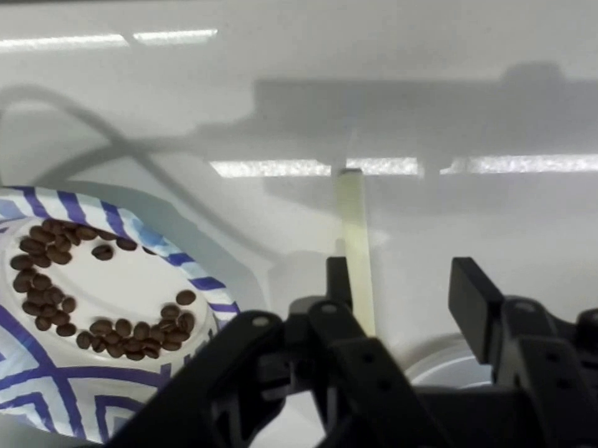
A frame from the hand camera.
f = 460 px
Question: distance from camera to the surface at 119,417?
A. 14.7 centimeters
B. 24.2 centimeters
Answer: B

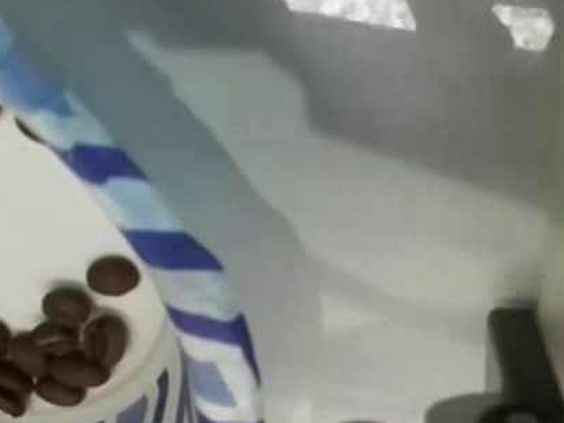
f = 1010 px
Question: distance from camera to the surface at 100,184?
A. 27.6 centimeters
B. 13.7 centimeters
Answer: B

